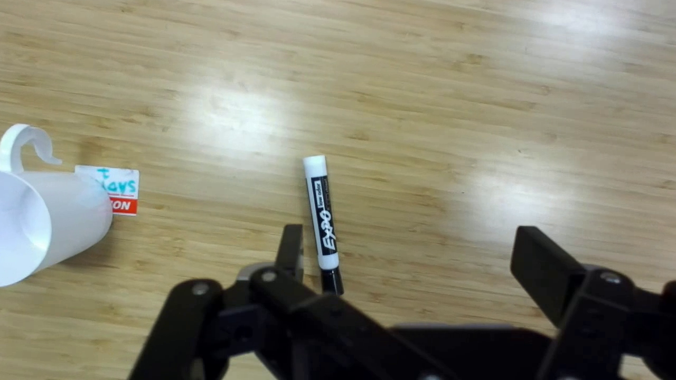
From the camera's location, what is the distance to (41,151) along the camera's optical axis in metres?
0.271

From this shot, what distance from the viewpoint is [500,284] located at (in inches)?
13.19

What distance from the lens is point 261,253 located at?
0.320 m

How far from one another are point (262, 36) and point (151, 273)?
21.2cm

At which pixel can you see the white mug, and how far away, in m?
(76, 210), 0.264 m

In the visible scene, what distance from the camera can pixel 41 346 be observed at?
32.2cm

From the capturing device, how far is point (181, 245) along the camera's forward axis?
316 millimetres

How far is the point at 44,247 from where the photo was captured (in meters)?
0.297

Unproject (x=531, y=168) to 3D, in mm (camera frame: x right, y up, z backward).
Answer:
(164, 19, -329)

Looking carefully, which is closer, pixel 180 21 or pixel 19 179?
pixel 19 179

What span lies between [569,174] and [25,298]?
464 mm

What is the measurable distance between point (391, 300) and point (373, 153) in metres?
0.125

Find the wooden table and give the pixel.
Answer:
(422, 95)

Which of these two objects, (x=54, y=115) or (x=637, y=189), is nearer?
(x=54, y=115)

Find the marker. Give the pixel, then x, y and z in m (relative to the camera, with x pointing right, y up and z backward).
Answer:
(324, 225), at (-0.011, -0.026, -0.298)

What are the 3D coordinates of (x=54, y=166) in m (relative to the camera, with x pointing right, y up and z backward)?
(-0.223, 0.020, -0.307)

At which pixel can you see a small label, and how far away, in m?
(122, 181), 0.310 m

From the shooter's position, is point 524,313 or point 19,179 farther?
point 524,313

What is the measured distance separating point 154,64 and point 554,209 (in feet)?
1.147

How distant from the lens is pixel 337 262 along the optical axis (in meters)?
0.308

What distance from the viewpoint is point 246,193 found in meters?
0.316
